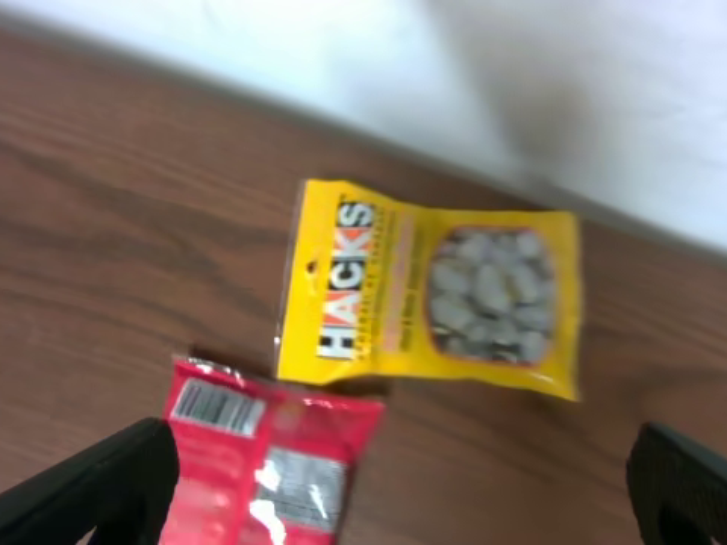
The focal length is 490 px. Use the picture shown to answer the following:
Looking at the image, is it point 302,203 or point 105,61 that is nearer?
point 302,203

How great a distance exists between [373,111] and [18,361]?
0.815 feet

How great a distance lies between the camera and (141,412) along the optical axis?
27.2 cm

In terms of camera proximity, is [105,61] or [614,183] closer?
[614,183]

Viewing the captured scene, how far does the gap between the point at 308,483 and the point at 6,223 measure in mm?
233

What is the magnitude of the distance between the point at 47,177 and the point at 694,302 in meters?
0.41

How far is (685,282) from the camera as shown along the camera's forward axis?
0.30m

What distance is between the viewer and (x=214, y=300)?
0.953 ft

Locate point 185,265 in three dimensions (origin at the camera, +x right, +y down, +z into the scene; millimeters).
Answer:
(-104, -4, 296)

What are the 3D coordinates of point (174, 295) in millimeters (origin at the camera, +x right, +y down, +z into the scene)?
(-108, 13, 291)

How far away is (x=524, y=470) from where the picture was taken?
26.6 centimetres

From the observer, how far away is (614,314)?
0.29 metres

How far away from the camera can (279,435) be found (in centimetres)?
24.6

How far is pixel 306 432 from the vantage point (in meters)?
0.25

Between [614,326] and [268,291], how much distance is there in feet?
0.69

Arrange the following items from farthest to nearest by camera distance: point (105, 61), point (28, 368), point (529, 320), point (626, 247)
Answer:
1. point (105, 61)
2. point (626, 247)
3. point (28, 368)
4. point (529, 320)

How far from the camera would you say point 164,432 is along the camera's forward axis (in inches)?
3.74
